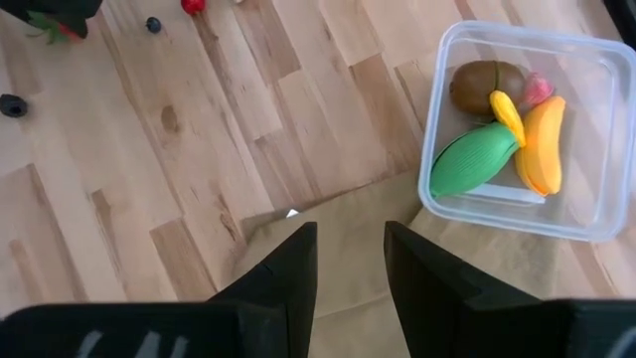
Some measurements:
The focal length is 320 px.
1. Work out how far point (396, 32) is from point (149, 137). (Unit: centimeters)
29.1cm
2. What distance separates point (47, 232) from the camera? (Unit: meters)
0.346m
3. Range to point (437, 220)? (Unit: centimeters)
33.2cm
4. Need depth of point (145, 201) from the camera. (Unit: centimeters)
34.7cm
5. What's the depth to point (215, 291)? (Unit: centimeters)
34.2cm
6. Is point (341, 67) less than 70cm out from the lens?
yes
